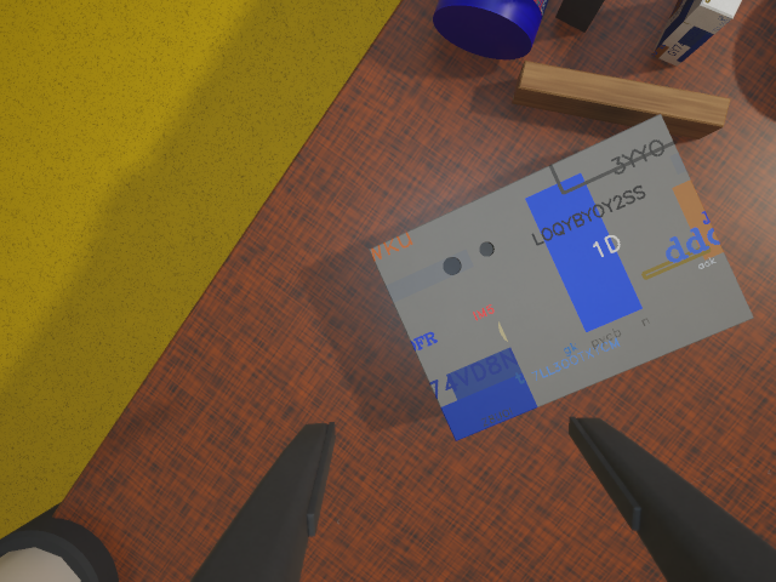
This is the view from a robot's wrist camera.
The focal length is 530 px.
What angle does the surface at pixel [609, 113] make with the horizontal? Approx. 90 deg
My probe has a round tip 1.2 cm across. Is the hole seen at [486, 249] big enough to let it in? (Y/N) N
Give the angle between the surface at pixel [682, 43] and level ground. Approx. 90 deg
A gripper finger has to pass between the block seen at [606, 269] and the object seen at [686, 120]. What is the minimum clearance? Approx. 0.9 cm
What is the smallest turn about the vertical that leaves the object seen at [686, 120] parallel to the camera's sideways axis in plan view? Approx. 13 deg
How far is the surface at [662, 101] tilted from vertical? Approx. 90 deg
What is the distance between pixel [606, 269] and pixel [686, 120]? Approx. 9.6 cm
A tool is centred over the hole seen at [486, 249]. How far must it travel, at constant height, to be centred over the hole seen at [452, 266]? Approx. 1.9 cm
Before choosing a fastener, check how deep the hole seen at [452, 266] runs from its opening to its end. Approx. 1.1 cm
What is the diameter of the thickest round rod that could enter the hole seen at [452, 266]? Approx. 0.9 cm
